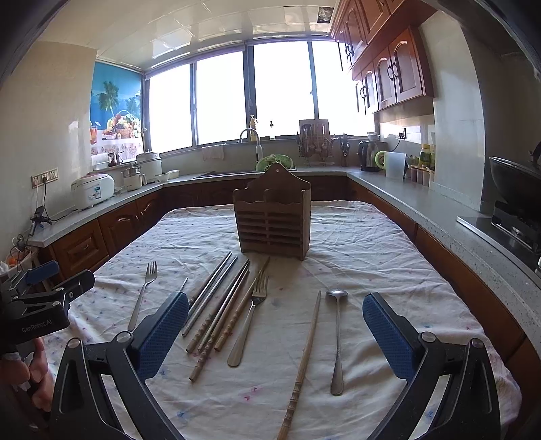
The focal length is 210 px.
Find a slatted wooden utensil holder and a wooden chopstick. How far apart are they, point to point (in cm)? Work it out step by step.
Slatted wooden utensil holder: at (273, 208), depth ≈ 39.5 cm
Wooden chopstick: at (228, 330), depth ≈ 24.9 cm
Difference in the image plane ≈ 18.4 cm
Depth difference = 39.5 - 24.9 = 14.6 cm
Distance = sqrt(difference in the image plane^2 + depth difference^2) = sqrt(18.4^2 + 14.6^2) = 23.5 cm
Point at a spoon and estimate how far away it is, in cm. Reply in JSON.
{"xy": [337, 384], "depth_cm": 16.7}
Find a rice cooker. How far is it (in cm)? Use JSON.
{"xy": [100, 183], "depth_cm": 102.8}
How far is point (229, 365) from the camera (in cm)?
20.1
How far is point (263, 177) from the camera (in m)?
0.45
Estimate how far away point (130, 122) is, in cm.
168.5
